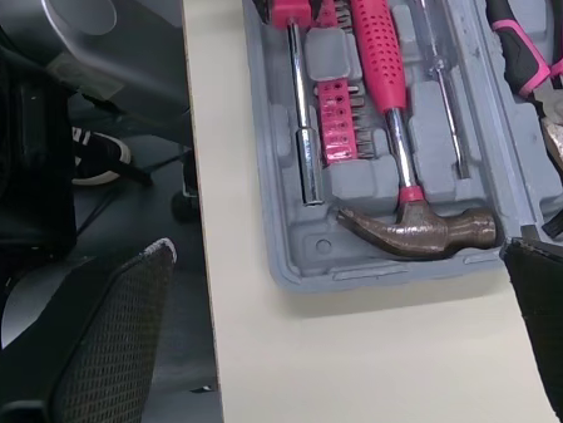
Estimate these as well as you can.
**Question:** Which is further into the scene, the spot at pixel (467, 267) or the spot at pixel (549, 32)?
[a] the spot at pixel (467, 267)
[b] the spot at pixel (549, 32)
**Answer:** [b] the spot at pixel (549, 32)

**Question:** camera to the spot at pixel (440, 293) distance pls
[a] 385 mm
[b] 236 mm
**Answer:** [b] 236 mm

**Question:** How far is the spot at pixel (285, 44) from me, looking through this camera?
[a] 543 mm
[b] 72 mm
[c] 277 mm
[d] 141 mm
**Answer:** [c] 277 mm

